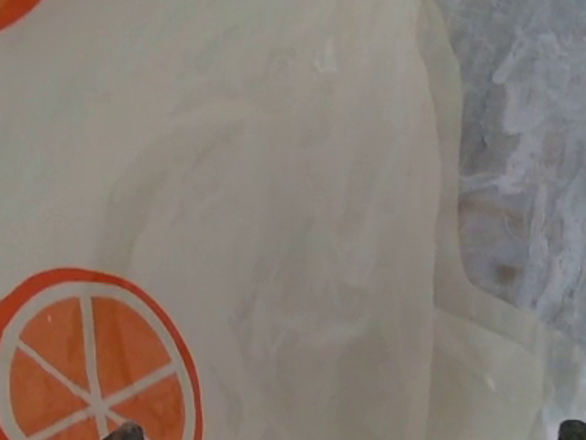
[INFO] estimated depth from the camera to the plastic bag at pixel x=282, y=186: 13.0 centimetres
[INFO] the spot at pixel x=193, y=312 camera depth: 13.3 centimetres
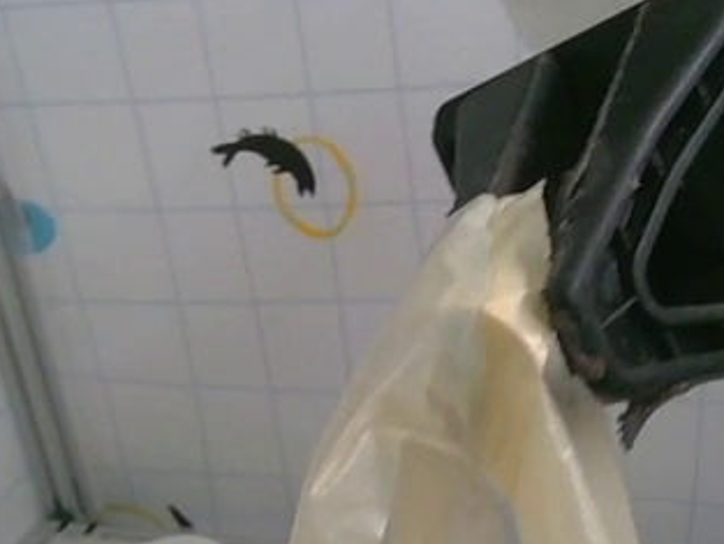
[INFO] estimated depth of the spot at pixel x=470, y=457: 10.1 centimetres
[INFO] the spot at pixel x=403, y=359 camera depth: 10.2 centimetres
